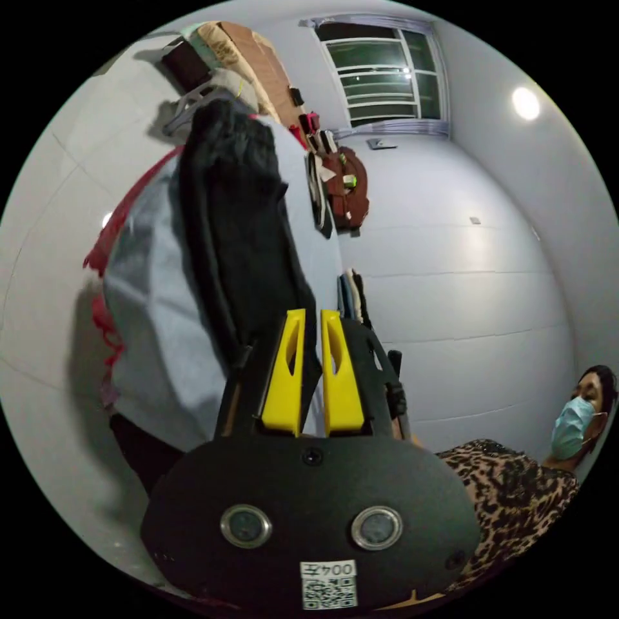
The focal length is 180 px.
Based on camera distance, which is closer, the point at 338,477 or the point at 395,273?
the point at 338,477

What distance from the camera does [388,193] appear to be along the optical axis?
1896mm

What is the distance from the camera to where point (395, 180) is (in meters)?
1.93

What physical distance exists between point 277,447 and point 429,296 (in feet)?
5.71

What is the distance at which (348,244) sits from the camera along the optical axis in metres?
1.85

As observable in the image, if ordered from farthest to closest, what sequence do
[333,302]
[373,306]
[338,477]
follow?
[373,306] > [333,302] > [338,477]

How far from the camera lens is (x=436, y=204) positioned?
1.65m

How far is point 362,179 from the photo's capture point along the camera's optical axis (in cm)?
202.0

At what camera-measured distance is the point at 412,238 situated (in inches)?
64.32

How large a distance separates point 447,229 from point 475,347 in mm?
1268

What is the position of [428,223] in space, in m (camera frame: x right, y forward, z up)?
(1.266, 1.618, 1.026)

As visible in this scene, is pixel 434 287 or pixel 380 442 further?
pixel 434 287

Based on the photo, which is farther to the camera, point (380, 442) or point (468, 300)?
point (468, 300)

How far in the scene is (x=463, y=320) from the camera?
1259mm

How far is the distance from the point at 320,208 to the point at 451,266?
145.1cm

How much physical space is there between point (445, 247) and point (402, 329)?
1000 mm

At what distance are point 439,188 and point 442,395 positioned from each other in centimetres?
246.6

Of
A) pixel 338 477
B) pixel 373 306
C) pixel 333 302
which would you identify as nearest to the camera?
pixel 338 477

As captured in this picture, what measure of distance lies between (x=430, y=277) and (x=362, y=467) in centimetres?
183.0

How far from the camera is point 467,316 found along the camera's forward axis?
1.26 m

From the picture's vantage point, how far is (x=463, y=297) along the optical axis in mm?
1306

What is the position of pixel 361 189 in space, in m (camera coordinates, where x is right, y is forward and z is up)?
(0.606, 1.955, 1.635)

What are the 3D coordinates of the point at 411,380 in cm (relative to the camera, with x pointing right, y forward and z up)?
(78.8, 128.6, -52.0)
